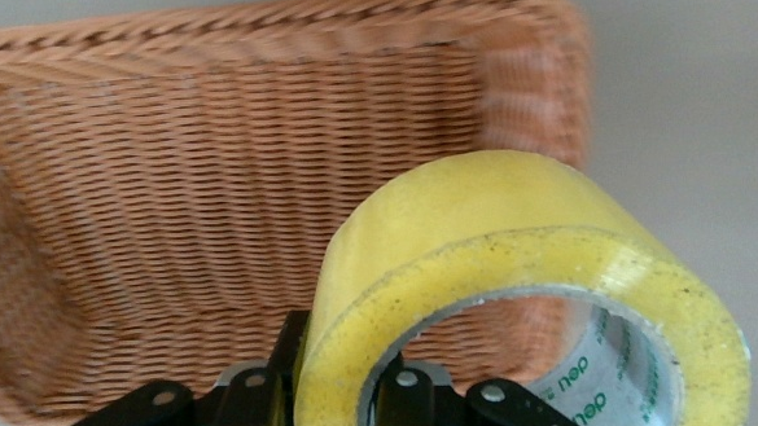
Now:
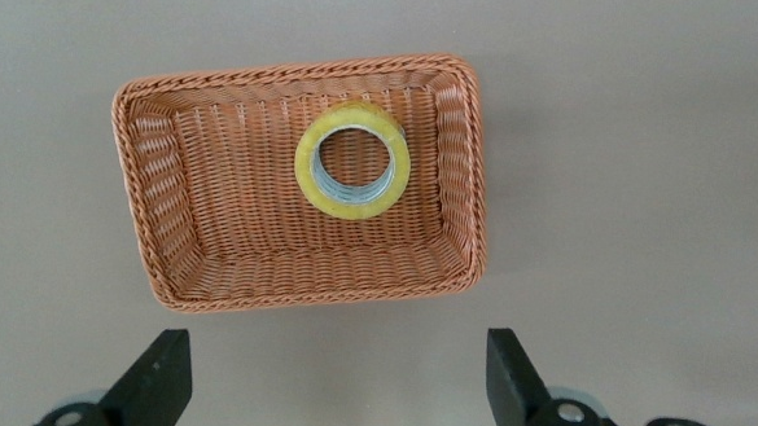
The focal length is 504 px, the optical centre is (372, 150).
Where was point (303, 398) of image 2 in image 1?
out of view
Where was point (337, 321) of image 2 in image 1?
hidden
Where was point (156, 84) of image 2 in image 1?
out of view
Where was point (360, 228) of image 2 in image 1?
hidden
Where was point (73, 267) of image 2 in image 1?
out of view
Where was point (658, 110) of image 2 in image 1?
out of view
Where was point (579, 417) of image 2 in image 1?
on the gripper
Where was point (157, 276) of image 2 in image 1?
out of view
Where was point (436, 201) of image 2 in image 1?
hidden
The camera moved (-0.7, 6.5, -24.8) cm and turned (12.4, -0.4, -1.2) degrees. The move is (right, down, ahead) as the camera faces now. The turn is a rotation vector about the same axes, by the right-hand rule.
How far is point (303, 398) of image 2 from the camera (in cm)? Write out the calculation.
Same point in image 1: out of view, so can't triangulate
Depth by eye: about 60.1 cm
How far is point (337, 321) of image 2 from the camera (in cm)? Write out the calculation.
Same point in image 1: hidden, so can't triangulate
Depth by eye: about 57.7 cm
